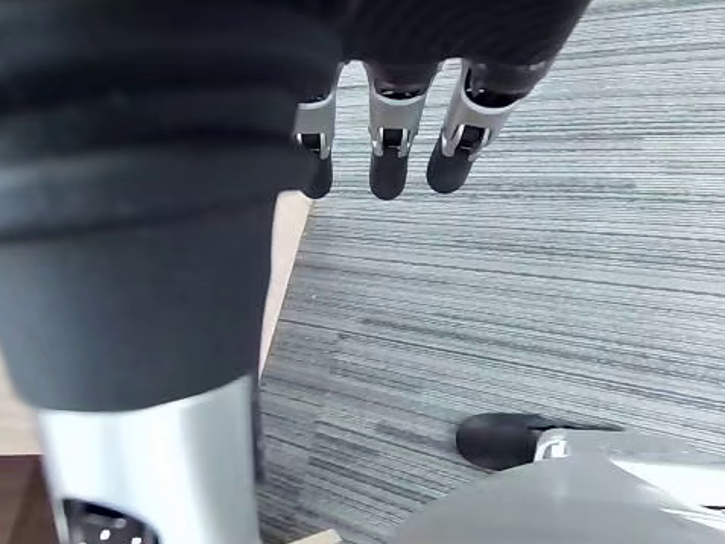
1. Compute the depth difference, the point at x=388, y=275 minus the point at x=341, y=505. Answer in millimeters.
93
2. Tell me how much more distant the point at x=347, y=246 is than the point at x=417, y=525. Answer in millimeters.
597
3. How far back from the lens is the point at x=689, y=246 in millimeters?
573
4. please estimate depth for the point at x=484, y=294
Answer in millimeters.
637
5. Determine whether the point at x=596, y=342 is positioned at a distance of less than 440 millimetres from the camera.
No.
